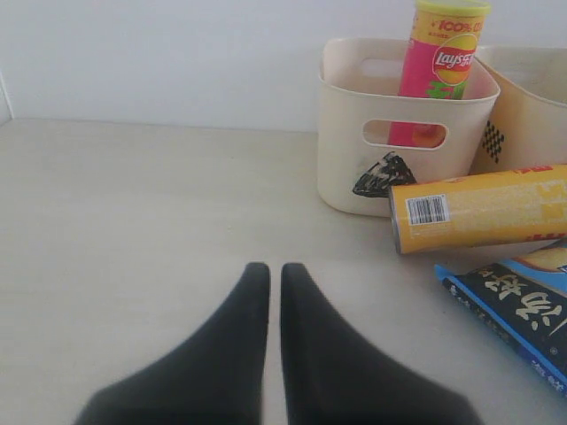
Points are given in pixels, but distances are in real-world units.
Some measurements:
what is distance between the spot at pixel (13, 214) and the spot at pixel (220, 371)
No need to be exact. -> about 50 centimeters
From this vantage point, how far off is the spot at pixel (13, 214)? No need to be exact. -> about 48 centimeters
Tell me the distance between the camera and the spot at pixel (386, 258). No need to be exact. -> about 42 centimeters
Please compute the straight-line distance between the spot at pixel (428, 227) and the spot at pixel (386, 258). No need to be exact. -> about 7 centimeters
